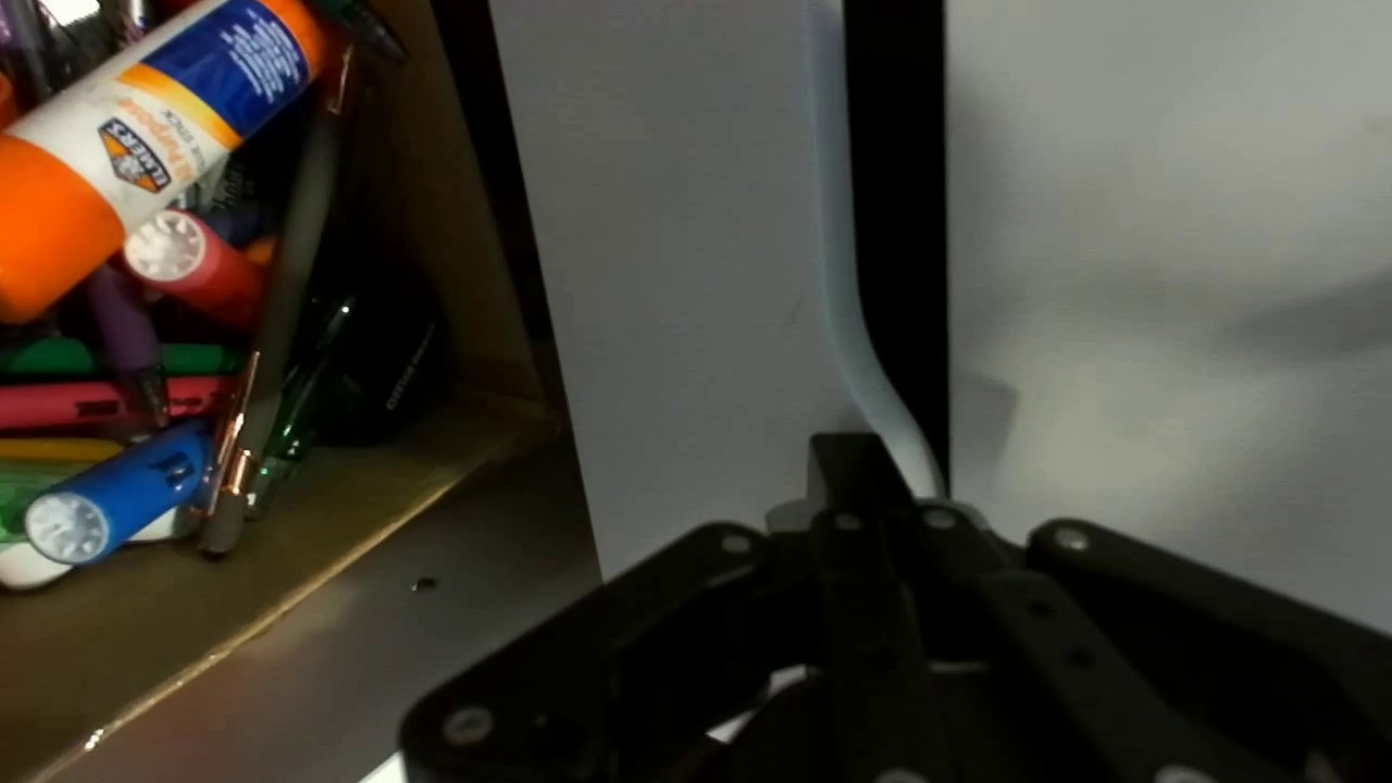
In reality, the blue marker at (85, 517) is 1.8 centimeters wide.
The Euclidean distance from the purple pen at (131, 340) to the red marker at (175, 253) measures 2.7 centimeters.
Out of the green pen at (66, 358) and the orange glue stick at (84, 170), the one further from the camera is the green pen.
